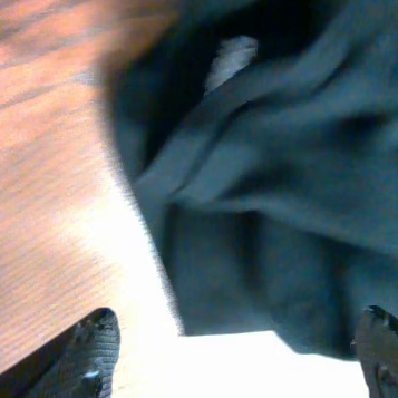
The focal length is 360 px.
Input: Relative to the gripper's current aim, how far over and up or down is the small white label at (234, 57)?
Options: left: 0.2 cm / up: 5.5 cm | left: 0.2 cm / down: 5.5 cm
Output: left: 0.2 cm / up: 5.5 cm
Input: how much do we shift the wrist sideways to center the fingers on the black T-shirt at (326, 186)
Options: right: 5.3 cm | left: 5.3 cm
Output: right: 5.3 cm
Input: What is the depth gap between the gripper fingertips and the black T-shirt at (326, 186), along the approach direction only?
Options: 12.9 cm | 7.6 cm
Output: 12.9 cm
